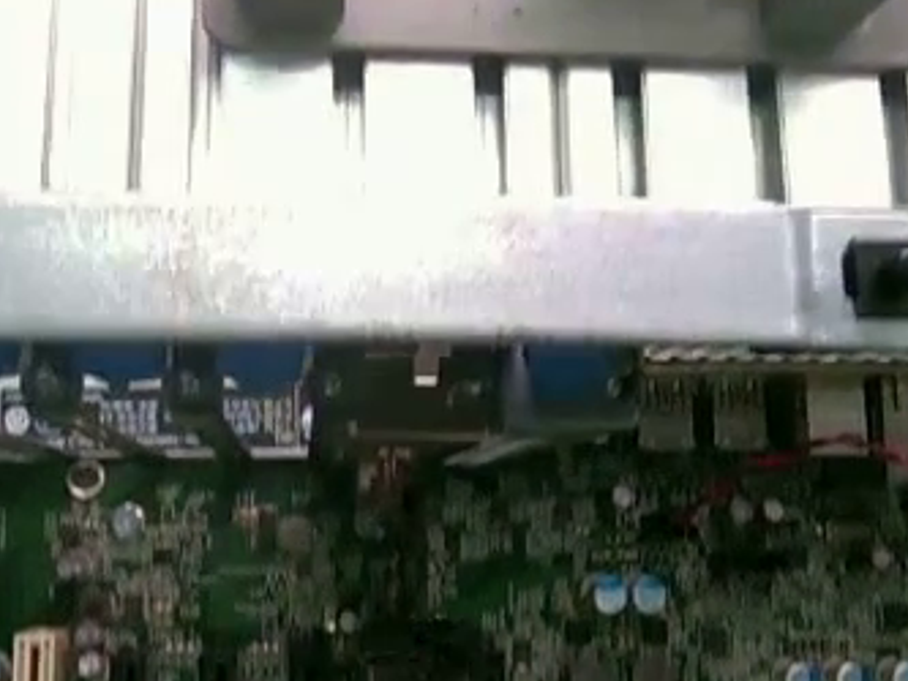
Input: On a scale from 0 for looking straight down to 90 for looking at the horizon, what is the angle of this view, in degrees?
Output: 13
